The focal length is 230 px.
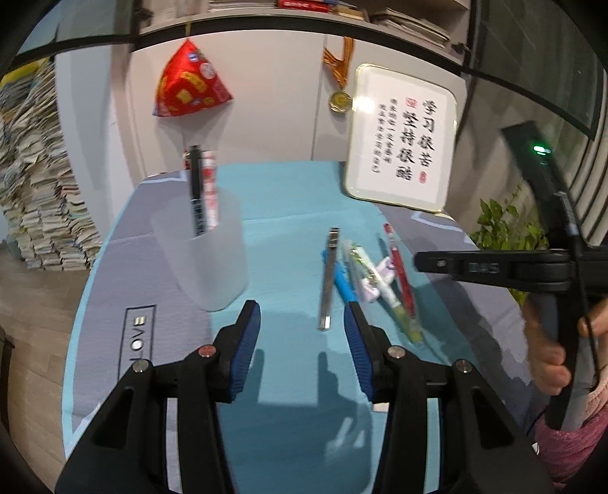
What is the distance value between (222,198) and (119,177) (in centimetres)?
57.5

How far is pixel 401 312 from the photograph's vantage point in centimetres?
20.8

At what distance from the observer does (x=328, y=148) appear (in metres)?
0.65

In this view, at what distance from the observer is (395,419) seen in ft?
0.15

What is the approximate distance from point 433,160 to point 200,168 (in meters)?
0.36

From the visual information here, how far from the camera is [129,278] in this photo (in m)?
0.22

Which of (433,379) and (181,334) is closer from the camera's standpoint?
(433,379)

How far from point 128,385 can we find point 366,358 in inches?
3.42

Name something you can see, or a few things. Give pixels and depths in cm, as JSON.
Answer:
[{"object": "table", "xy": [288, 182], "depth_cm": 39.0}, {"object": "frosted translucent pen cup", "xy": [207, 250], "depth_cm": 15.8}, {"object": "slim metal utility knife", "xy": [328, 281], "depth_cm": 23.5}, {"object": "red-and-white patterned pen", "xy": [210, 189], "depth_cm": 18.8}, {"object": "framed calligraphy plaque", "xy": [402, 151], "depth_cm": 34.0}]

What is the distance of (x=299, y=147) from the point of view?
634mm

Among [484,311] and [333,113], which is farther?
[333,113]

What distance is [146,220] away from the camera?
11.45 inches

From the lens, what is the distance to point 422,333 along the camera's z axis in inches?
7.76

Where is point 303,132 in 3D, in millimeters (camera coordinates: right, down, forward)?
(-5, -327, 603)

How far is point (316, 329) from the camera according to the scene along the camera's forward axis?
0.21m

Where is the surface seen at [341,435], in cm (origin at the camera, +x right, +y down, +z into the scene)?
(2.8, 14.5, 13.6)

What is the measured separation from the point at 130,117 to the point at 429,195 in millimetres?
753

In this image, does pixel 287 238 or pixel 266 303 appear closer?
pixel 266 303
